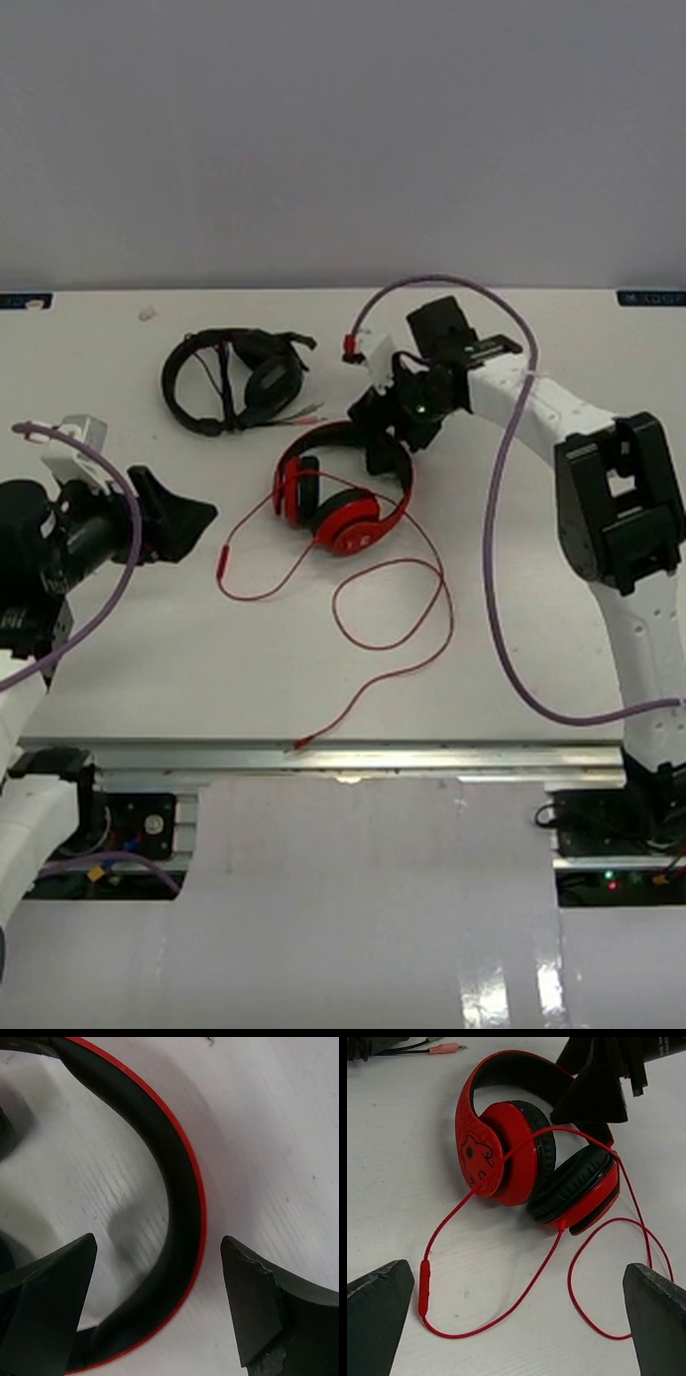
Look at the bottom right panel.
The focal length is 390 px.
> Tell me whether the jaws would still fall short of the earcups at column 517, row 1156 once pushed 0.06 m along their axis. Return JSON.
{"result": true}
